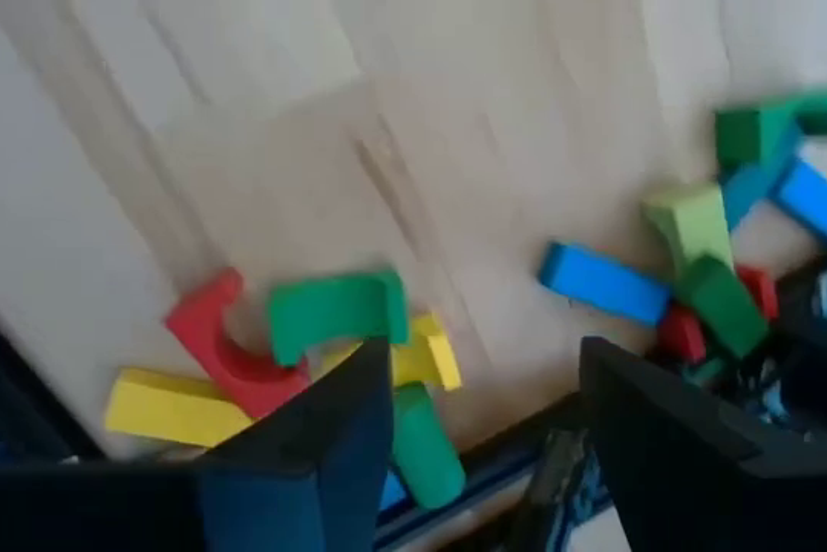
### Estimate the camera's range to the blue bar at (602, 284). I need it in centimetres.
Looks like 27 centimetres.

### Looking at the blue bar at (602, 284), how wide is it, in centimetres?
Around 3 centimetres, I'd say.

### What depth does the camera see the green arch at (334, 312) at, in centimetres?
Close to 23 centimetres.

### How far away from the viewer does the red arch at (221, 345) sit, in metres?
0.22 metres.

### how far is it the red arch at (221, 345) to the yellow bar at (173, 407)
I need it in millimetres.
Looks like 39 millimetres.

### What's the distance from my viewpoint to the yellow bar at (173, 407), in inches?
The camera is 9 inches from the yellow bar at (173, 407).

